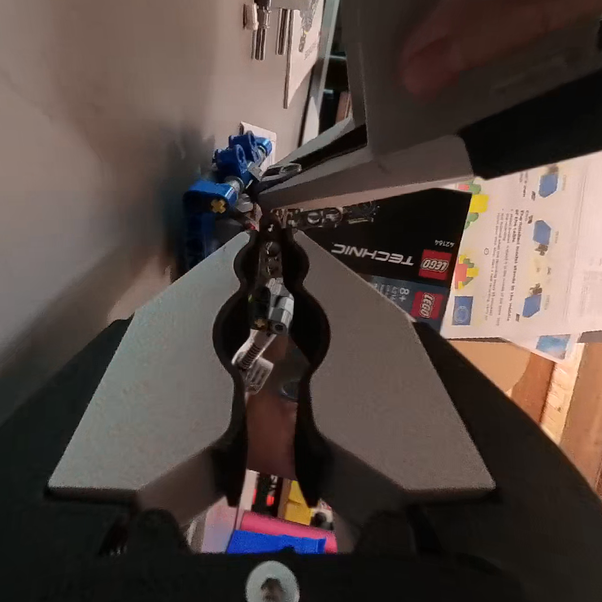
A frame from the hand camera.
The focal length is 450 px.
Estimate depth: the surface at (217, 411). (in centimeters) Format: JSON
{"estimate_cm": 7.5}

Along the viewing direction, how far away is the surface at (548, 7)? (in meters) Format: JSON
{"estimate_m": 0.099}

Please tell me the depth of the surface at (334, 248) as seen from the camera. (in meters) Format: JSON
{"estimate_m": 0.337}

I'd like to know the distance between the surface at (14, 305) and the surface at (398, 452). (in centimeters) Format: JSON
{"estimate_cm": 7.2}

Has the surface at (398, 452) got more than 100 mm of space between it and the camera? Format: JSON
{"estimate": false}

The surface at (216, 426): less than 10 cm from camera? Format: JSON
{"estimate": true}

